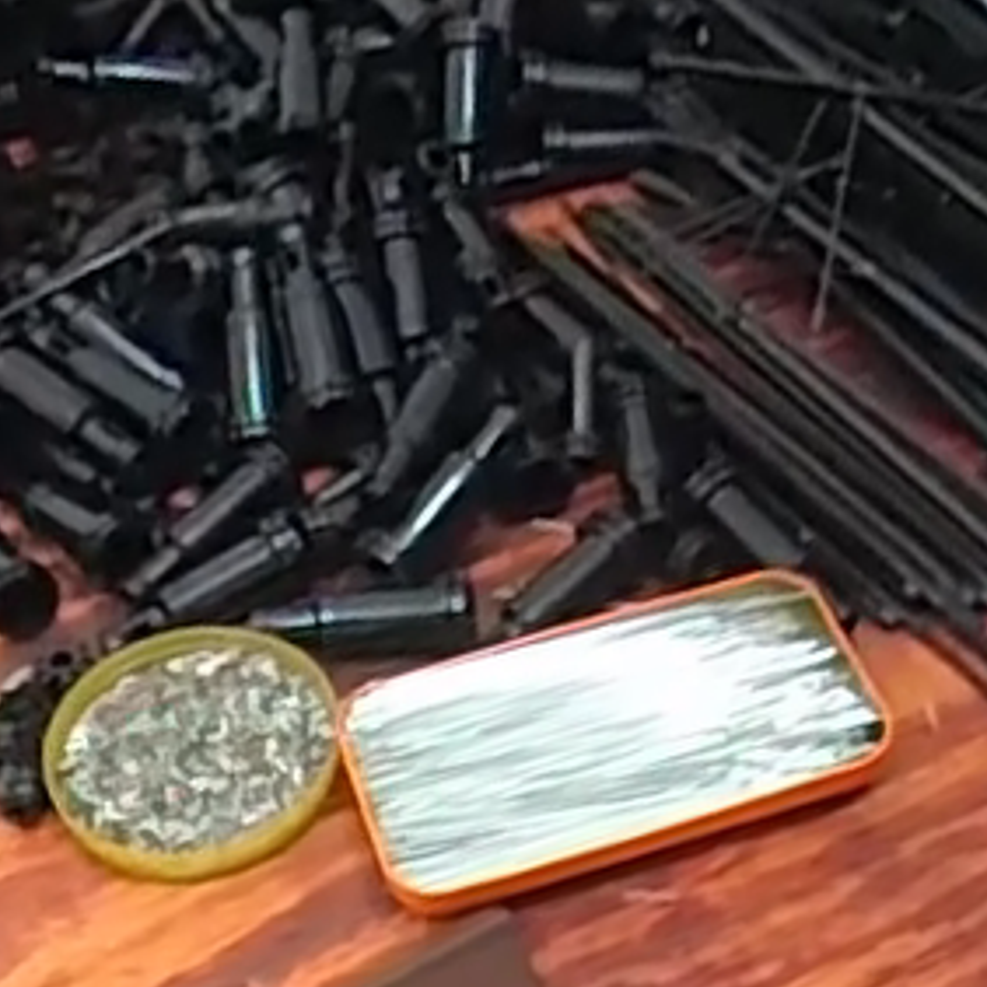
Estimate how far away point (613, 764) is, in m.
0.538
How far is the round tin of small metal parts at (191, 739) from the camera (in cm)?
56.2
